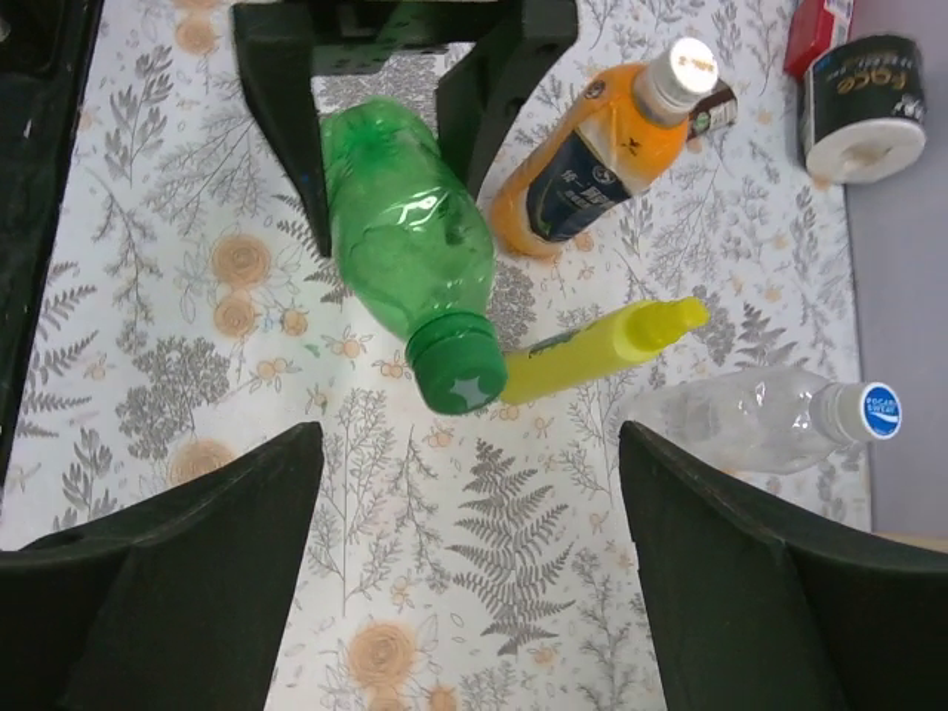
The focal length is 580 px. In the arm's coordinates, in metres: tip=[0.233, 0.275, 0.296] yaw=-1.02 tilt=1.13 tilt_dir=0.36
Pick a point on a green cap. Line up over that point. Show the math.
Green cap: at (455, 359)
Spot straight below the gripper: (326, 470)
Gap right in the picture ≈ 0.007 m
Gap up in the picture ≈ 0.027 m
Picture right, in the arm's axes = (cos(yaw), sin(yaw)) = (cos(-1.02), sin(-1.02)) = (0.523, -0.852)
Picture up, in the arm's axes = (-sin(yaw), cos(yaw)) = (0.852, 0.523)
Move = gap right × picture right + gap up × picture up = 0.007 × (0.523, -0.852) + 0.027 × (0.852, 0.523) = (0.027, 0.008) m
Target = tip + move = (0.233, 0.275) + (0.027, 0.008) = (0.260, 0.283) m
Distance to move = √(0.027² + 0.008²) = 0.028 m
Already lined up (within 0.02 m)? 0.028 ≥ 0.02, so no
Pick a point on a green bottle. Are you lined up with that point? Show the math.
Green bottle: at (412, 243)
Spot straight below the gripper: (326, 470)
Gap right in the picture ≈ -0.005 m (as if seen from straight overhead; perspective puts the point's pixel right of the landing spot)
Gap up in the picture ≈ 0.071 m
Picture right, in the arm's axes = (cos(yaw), sin(yaw)) = (cos(-1.02), sin(-1.02)) = (0.523, -0.852)
Picture up, in the arm's axes = (-sin(yaw), cos(yaw)) = (0.852, 0.523)
Move = gap right × picture right + gap up × picture up = -0.005 × (0.523, -0.852) + 0.071 × (0.852, 0.523) = (0.058, 0.041) m
Target = tip + move = (0.233, 0.275) + (0.058, 0.041) = (0.291, 0.316) m
Distance to move = √(0.058² + 0.041²) = 0.071 m
Lined up (within 0.02 m)? 0.071 ≥ 0.02, so no
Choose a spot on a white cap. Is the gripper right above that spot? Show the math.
White cap: at (683, 74)
Spot straight below the gripper: (326, 470)
Gap right in the picture ≈ 0.128 m
Gap up in the picture ≈ 0.182 m
Picture right, in the arm's axes = (cos(yaw), sin(yaw)) = (cos(-1.02), sin(-1.02)) = (0.523, -0.852)
Picture up, in the arm's axes = (-sin(yaw), cos(yaw)) = (0.852, 0.523)
Move = gap right × picture right + gap up × picture up = 0.128 × (0.523, -0.852) + 0.182 × (0.852, 0.523) = (0.222, -0.014) m
Target = tip + move = (0.233, 0.275) + (0.222, -0.014) = (0.455, 0.261) m
Distance to move = √(0.222² + (-0.014)²) = 0.222 m
Lined up (within 0.02 m)? 0.222 ≥ 0.02, so no
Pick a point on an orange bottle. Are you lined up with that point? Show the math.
Orange bottle: at (619, 137)
Spot straight below the gripper: (326, 470)
Gap right in the picture ≈ 0.123 m
Gap up in the picture ≈ 0.176 m
Picture right, in the arm's axes = (cos(yaw), sin(yaw)) = (cos(-1.02), sin(-1.02)) = (0.523, -0.852)
Picture up, in the arm's axes = (-sin(yaw), cos(yaw)) = (0.852, 0.523)
Move = gap right × picture right + gap up × picture up = 0.123 × (0.523, -0.852) + 0.176 × (0.852, 0.523) = (0.214, -0.013) m
Target = tip + move = (0.233, 0.275) + (0.214, -0.013) = (0.447, 0.262) m
Distance to move = √(0.214² + (-0.013)²) = 0.214 m
Lined up (within 0.02 m)? 0.214 ≥ 0.02, so no
